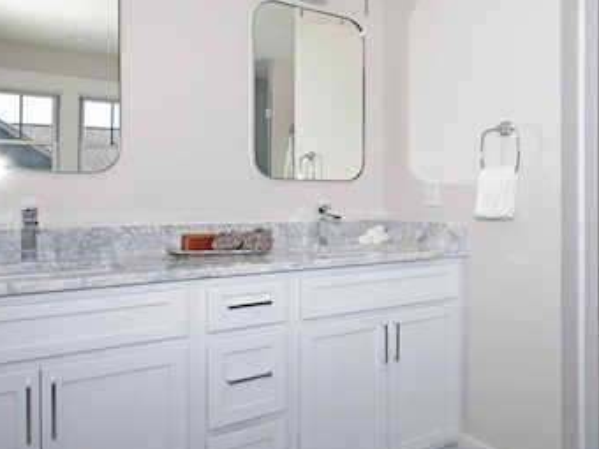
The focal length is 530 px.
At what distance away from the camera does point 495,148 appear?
198 cm

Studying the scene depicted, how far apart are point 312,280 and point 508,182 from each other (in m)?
0.79

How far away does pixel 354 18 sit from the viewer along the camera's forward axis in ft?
8.47

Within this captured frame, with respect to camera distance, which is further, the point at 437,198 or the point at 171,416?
the point at 437,198

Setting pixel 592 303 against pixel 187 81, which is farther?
pixel 187 81

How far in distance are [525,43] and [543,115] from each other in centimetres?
29

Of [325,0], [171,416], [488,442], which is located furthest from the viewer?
[325,0]

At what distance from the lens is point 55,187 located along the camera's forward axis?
2.02m

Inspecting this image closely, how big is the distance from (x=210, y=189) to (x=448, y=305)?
3.60ft

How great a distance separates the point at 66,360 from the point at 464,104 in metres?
1.65

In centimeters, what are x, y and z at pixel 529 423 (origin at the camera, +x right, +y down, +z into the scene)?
(84, 73, 187)

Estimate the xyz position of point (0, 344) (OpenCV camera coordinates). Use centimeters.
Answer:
(-72, 29, 144)

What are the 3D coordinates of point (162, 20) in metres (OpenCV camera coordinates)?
(-0.52, -0.81, 2.15)

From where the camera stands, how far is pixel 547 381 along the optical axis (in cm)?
179

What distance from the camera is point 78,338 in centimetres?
152

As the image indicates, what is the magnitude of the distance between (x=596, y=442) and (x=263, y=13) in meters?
2.18

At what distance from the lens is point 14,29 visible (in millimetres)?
1981

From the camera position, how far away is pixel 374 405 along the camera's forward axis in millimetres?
1990

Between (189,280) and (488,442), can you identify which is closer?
(189,280)

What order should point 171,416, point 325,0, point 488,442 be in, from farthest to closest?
point 325,0, point 488,442, point 171,416

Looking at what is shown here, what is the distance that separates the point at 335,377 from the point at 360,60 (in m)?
1.54

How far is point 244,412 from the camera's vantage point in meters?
1.75

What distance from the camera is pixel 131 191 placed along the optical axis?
2124mm
